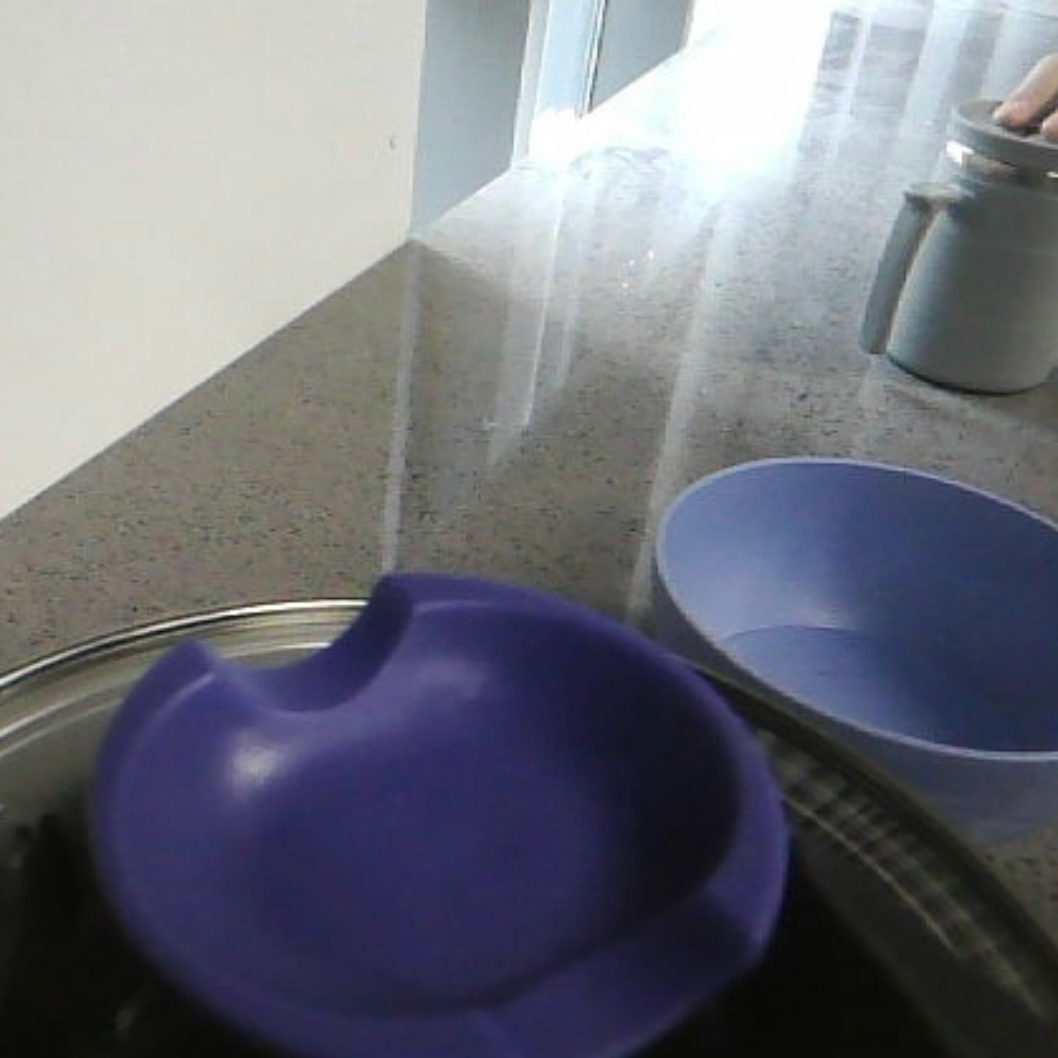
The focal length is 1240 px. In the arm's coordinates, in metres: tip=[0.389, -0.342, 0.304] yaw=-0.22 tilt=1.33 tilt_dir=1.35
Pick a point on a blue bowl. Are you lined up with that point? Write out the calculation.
Blue bowl: pixel (459, 851)
Spot straight below the gripper: (409, 909)
Offset right in the picture ≈ 0.004 m
Offset up in the picture ≈ 0.002 m
Picture right, in the arm's axes = (cos(yaw), sin(yaw)) = (cos(-0.22), sin(-0.22)) = (0.976, -0.218)
Picture up, in the arm's axes = (-sin(yaw), cos(yaw)) = (0.218, 0.976)
Move = offset right * picture right + offset up * picture up = 0.004 * (0.976, -0.218) + 0.002 * (0.218, 0.976) = (0.004, 0.001) m
Target = tip + move = (0.389, -0.342) + (0.004, 0.001) = (0.393, -0.341) m
Length of the move = sqrt(0.004^2 + 0.001^2) = 0.004 m
Lined up (within 0.02 m)? 0.004 < 0.02, so yes
